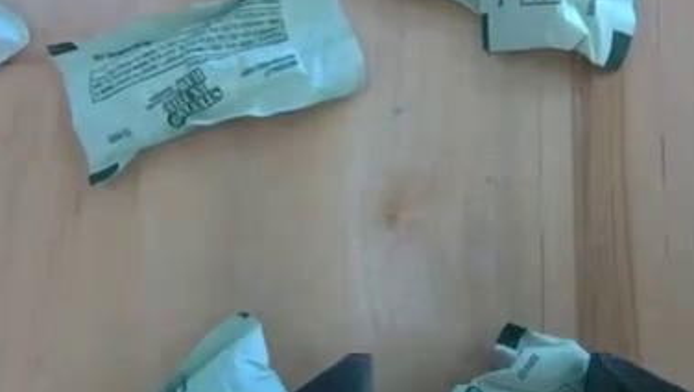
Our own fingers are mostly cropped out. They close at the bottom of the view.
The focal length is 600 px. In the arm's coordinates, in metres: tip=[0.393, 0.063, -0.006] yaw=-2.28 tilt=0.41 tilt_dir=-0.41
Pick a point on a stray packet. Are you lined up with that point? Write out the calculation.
Stray packet: pixel (253, 54)
Spot straight below the gripper: (494, 387)
Gap right in the image ≈ -0.045 m
Gap up in the image ≈ 0.062 m
Image right, in the arm's axes = (cos(yaw), sin(yaw)) = (cos(-2.28), sin(-2.28)) = (-0.651, -0.759)
Image up, in the arm's axes = (-sin(yaw), cos(yaw)) = (0.759, -0.651)
Move = gap right * image right + gap up * image up = -0.045 * (-0.651, -0.759) + 0.062 * (0.759, -0.651) = (0.076, -0.006) m
Goal = tip + move = (0.393, 0.063) + (0.076, -0.006) = (0.469, 0.057) m
Length of the move = sqrt(0.076^2 + (-0.006)^2) = 0.076 m
Lined up (within 0.02 m)? 0.076 >= 0.02, so no
